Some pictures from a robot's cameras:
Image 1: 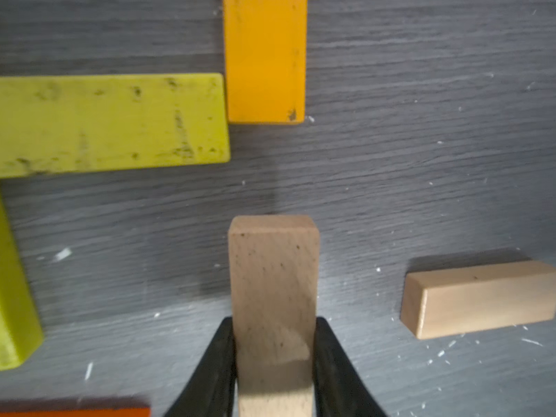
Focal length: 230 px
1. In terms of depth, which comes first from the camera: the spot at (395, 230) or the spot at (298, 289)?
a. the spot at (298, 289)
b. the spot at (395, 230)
a
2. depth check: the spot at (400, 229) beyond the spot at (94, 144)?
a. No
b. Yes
b
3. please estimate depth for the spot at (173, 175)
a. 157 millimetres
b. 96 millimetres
b
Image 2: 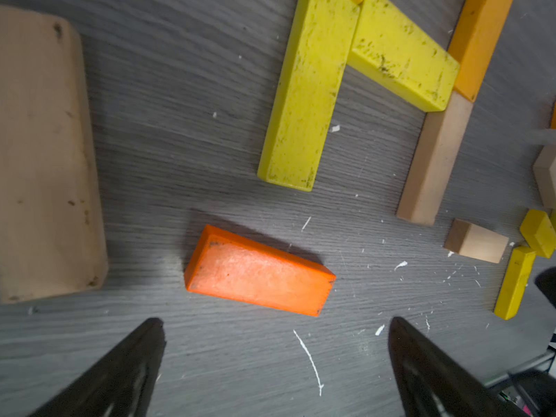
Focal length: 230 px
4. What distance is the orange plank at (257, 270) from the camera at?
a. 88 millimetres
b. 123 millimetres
b
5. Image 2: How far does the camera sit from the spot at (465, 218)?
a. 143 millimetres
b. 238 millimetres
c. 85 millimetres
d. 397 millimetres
b
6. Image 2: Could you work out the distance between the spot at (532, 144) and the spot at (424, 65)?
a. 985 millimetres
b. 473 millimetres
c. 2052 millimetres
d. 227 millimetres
d
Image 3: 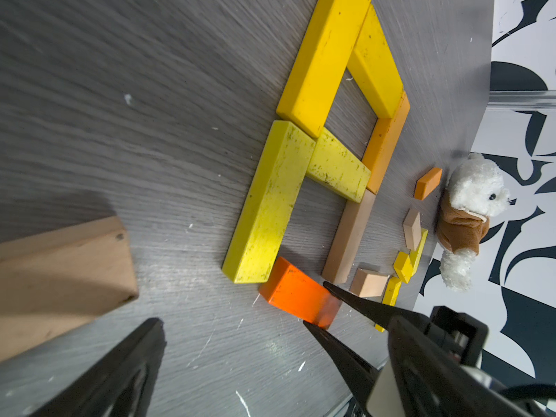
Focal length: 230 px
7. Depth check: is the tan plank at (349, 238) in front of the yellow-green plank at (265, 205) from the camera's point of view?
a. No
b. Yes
a
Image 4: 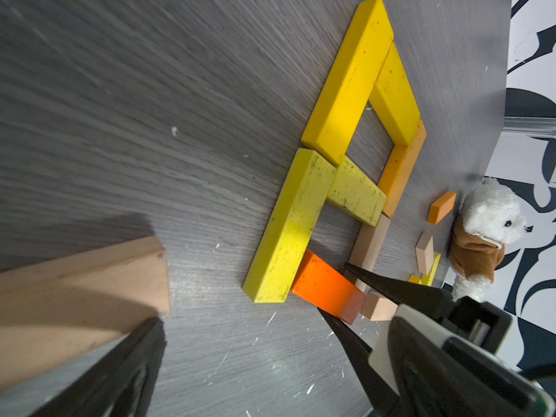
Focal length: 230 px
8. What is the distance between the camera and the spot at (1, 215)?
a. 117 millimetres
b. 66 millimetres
b
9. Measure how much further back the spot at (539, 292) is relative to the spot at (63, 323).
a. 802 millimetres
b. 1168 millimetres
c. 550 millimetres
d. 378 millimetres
c
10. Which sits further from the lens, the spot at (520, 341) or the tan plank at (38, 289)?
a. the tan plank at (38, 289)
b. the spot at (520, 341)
b
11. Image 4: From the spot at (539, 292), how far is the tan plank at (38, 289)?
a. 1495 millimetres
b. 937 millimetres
b
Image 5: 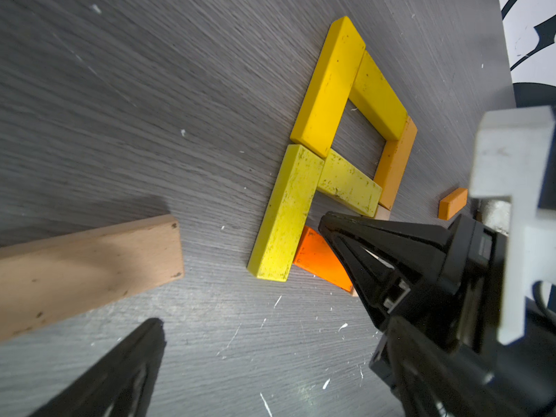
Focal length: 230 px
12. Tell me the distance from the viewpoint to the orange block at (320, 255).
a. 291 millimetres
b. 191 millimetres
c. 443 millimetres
b
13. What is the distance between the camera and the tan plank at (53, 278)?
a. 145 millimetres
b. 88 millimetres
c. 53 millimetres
b
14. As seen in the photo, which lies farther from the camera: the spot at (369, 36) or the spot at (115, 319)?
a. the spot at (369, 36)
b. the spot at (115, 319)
a
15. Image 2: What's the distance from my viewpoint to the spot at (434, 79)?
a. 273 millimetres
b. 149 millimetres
b
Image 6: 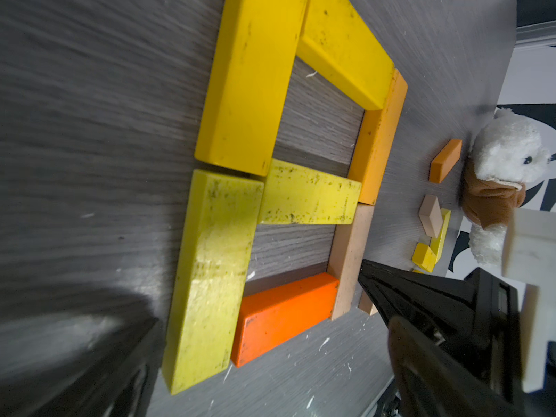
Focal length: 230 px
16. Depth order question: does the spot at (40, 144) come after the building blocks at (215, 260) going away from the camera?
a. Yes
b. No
b
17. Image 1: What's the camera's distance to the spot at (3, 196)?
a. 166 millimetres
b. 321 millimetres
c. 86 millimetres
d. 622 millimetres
c
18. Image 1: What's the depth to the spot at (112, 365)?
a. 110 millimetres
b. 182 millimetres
a
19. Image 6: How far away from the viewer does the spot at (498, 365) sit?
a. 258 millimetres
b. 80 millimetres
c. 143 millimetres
c
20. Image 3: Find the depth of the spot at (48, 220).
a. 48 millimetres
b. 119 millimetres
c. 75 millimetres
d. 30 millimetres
c
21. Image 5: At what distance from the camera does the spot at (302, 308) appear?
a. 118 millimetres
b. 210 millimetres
b
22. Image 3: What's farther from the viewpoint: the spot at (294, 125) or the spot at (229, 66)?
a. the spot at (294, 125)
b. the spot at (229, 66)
a
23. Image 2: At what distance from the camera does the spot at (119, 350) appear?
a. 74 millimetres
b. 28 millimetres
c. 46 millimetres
a
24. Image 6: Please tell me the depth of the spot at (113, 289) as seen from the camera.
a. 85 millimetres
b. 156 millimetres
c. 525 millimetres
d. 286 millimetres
a
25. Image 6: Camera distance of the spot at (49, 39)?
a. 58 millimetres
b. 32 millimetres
a
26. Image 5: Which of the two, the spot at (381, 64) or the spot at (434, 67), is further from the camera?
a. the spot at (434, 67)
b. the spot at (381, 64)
a
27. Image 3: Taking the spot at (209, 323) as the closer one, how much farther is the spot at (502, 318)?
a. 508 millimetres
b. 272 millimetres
a
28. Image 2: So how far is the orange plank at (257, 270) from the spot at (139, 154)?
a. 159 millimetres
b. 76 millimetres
b
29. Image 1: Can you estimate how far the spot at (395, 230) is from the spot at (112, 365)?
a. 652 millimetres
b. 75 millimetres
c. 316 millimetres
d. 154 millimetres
d
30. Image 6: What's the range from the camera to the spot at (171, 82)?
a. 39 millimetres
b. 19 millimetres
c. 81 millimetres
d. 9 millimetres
c
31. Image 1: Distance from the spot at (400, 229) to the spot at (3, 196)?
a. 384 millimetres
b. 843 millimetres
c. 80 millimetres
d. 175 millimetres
d
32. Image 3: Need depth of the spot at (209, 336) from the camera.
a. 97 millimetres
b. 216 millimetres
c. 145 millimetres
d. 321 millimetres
c
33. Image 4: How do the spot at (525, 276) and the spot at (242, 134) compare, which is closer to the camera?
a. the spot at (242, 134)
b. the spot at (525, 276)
a
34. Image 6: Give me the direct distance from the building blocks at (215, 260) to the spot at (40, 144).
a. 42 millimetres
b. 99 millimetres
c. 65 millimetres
c
